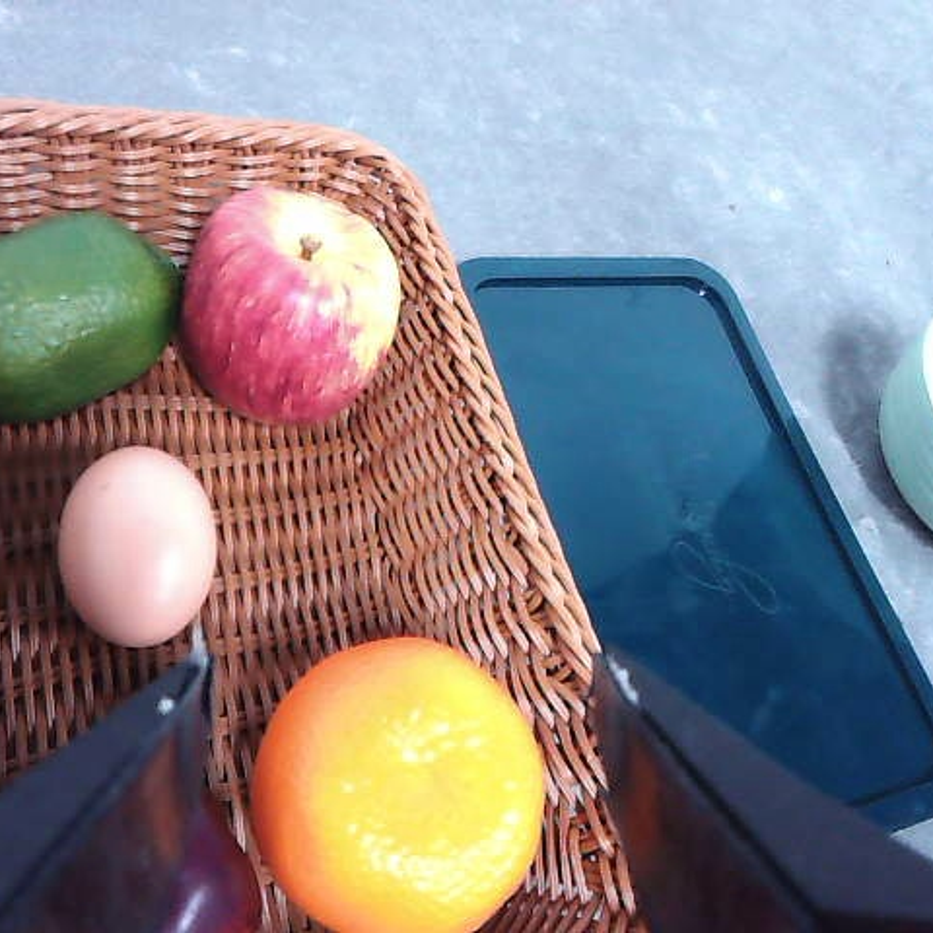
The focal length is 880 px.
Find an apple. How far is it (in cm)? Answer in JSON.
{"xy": [292, 300], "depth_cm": 26.7}
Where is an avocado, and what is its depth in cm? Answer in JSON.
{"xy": [47, 313], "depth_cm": 25.5}
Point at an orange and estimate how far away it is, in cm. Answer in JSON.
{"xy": [401, 784], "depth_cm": 21.8}
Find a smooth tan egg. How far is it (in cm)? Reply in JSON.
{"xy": [137, 547], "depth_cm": 24.4}
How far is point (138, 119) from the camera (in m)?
0.299
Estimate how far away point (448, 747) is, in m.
0.225
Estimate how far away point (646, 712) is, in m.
0.105
